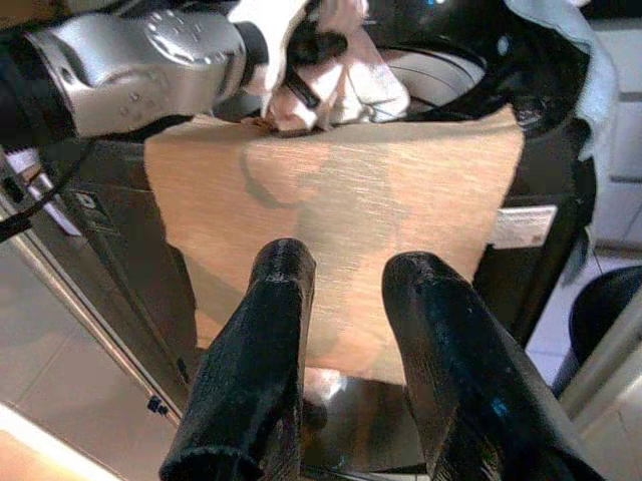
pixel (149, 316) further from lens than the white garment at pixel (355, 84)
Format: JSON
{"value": true}
